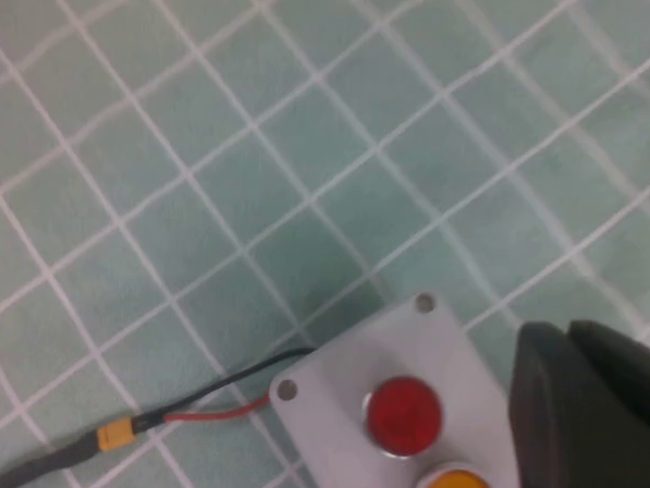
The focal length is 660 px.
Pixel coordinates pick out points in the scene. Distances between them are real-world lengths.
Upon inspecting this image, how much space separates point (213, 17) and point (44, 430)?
0.726ft

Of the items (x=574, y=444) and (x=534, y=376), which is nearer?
(x=574, y=444)

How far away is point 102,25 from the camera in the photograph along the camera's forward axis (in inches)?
13.70

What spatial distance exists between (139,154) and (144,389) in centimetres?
11.7

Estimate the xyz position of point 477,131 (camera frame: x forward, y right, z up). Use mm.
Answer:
(328, 75, 56)

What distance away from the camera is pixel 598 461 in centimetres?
6.7

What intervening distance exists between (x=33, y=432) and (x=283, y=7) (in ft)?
0.798

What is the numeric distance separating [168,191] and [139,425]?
0.113 meters

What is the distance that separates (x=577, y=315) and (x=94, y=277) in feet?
0.745

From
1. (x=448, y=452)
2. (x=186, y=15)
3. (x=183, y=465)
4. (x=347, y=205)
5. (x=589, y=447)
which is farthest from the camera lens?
(x=186, y=15)

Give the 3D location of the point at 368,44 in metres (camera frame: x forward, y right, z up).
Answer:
(0.341, 0.022, 0.103)

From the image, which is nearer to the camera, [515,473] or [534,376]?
[534,376]

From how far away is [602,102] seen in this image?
330mm

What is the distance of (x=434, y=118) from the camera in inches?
13.02

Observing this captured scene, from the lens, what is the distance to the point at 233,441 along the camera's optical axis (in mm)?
298

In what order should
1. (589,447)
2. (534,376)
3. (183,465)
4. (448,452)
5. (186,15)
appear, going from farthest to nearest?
(186,15)
(183,465)
(448,452)
(534,376)
(589,447)

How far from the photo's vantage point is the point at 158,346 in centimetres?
30.7

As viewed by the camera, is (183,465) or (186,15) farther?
(186,15)

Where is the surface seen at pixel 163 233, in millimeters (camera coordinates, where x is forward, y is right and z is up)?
(321, -79, 5)

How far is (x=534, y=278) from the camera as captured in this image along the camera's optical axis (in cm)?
31.0

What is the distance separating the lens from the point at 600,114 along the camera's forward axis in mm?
328

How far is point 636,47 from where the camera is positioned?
337 millimetres

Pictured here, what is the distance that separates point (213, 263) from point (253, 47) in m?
0.116
